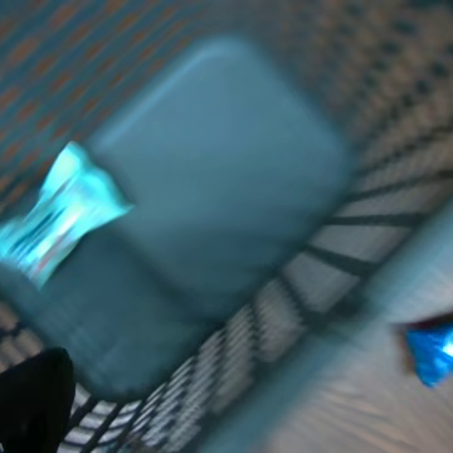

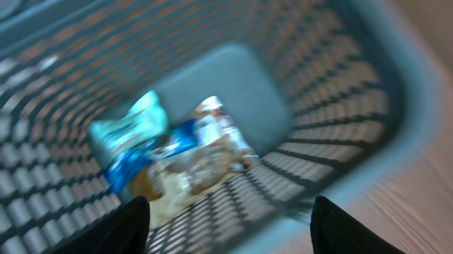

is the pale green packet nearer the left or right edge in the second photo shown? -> left
